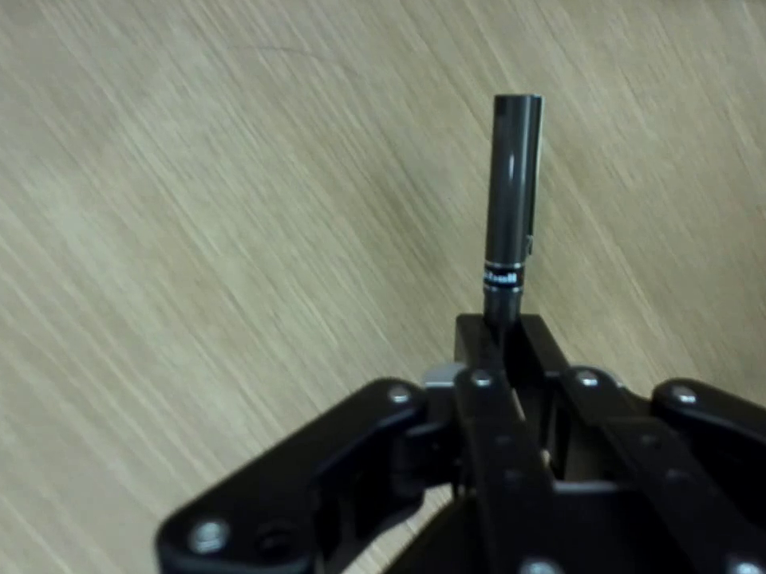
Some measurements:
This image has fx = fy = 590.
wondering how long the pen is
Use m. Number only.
0.06
